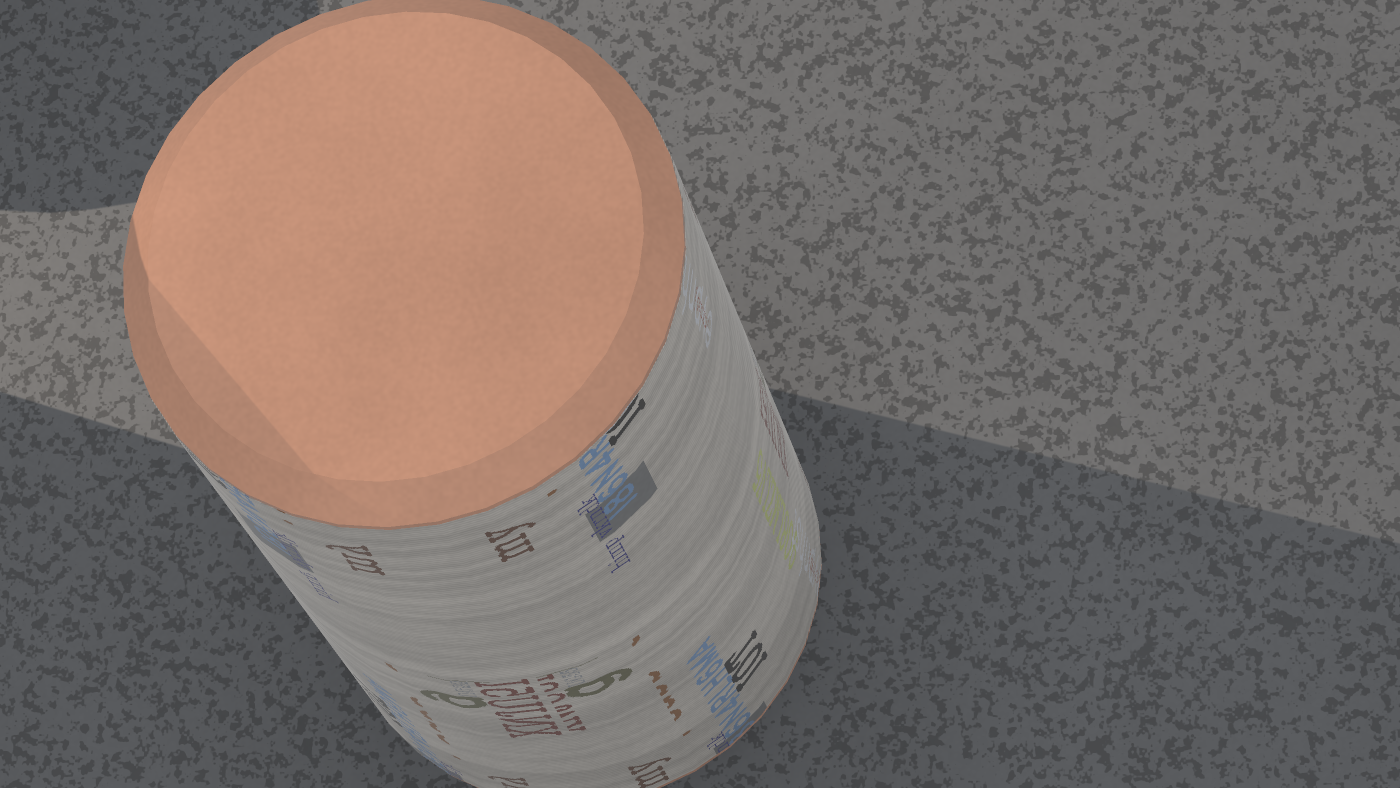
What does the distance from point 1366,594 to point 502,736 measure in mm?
118

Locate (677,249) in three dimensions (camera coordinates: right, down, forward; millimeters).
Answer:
(-3, -16, 580)

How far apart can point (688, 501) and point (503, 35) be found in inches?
2.43

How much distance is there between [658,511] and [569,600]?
0.02 metres

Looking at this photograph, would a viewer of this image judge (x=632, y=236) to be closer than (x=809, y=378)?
Yes

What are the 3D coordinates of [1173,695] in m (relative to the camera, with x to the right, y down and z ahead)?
(0.063, 0.040, 0.676)

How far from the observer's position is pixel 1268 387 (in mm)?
689

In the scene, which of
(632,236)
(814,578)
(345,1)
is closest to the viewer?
(632,236)

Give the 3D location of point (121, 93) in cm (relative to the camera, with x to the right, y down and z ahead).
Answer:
(-8.3, -4.3, 73.3)

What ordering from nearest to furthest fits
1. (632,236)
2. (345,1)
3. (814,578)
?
1. (632,236)
2. (814,578)
3. (345,1)

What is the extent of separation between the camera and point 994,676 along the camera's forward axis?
2.235 ft

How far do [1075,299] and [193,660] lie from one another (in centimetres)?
13.1

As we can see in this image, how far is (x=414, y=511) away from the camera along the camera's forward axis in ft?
1.88

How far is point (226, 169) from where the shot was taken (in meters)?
0.59

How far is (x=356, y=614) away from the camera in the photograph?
0.61 metres

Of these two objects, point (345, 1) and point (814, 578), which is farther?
point (345, 1)

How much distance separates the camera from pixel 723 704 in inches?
26.21

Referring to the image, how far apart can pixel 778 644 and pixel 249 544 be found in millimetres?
82

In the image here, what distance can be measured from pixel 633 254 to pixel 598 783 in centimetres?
11.5

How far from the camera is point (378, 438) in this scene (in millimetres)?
574

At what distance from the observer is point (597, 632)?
621 mm

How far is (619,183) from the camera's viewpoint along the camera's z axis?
581mm
